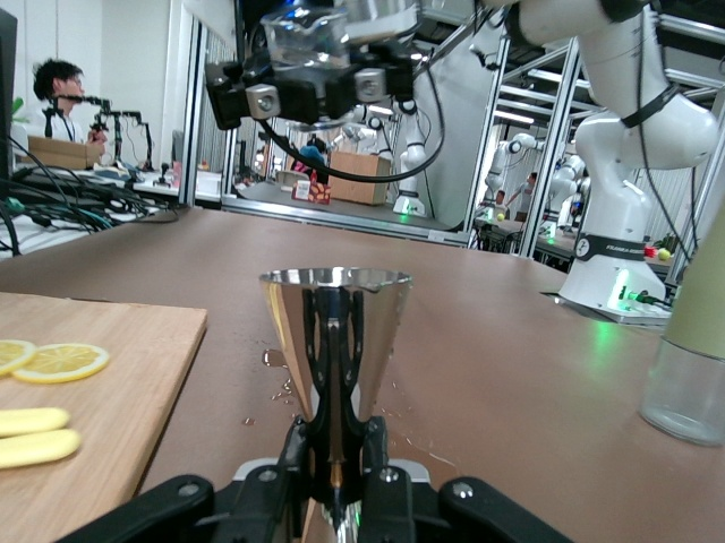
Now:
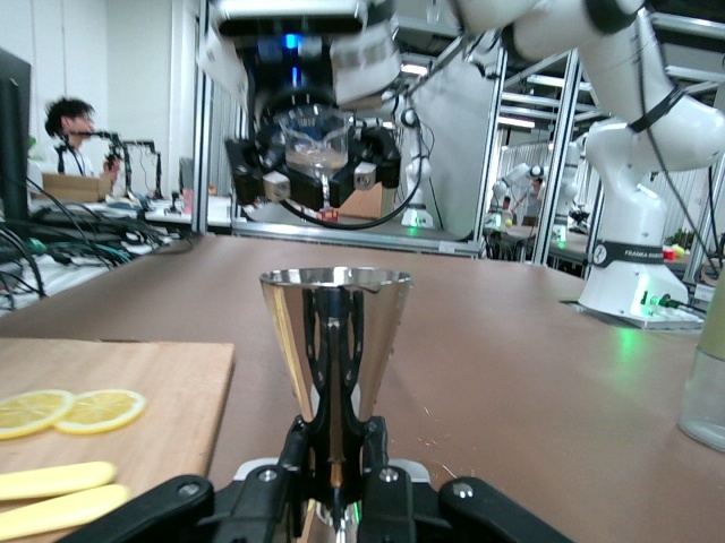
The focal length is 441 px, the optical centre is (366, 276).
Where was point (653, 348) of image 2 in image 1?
[625, 341]
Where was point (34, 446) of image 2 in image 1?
out of view
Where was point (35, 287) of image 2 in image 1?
[9, 245]
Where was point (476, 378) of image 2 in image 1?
[447, 357]
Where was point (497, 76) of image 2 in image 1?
[497, 66]
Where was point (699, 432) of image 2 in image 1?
[657, 418]
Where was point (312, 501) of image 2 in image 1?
moved
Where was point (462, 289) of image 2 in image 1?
[446, 274]
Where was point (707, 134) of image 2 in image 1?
[697, 133]
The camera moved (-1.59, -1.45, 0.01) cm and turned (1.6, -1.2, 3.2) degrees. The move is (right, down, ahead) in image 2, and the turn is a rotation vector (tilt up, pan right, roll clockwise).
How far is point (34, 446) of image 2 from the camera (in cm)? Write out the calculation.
Same point in image 1: out of view, so can't triangulate
Estimated depth ≈ 26.8 cm
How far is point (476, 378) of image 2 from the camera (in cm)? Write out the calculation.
Same point in image 1: (447, 357)
Lens distortion: small
With the camera's turn undone = (447, 357) rotated by (-1.6, 1.2, -3.2) degrees = (462, 365)
Shift in x = 462 - 476 = -14 px
Pixels from centre = 462 - 366 = 96 px
Depth = (focal length · move right - pixels from centre · move ahead) / shift = (441 · (-1.59) - 96 · 0.01) / (-14) = (-701.19 - 0.96) / (-14) = -702.15 / (-14) = 50.2 cm
